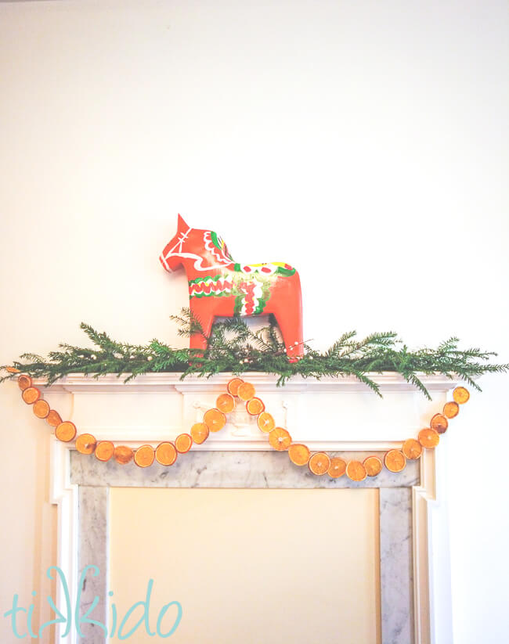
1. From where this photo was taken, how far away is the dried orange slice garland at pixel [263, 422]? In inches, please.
About 74.8 in from the camera.
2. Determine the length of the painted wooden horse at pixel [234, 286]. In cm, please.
50.0 cm, roughly.
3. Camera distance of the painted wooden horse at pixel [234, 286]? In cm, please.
I'd say 195.7 cm.
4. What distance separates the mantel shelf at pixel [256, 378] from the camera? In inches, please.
Somewhere near 75.4 in.
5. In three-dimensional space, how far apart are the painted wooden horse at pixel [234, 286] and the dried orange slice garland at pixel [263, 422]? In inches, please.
They're about 17.2 in apart.
